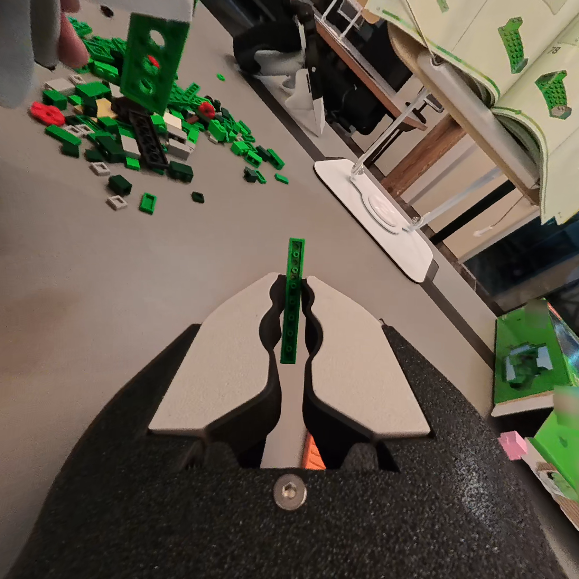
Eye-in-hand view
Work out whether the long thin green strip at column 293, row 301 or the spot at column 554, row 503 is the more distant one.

spot at column 554, row 503

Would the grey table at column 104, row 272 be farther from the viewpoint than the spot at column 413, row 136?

no

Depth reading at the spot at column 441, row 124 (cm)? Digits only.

200.4

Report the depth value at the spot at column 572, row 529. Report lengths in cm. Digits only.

26.4

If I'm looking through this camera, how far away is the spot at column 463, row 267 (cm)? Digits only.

340.8

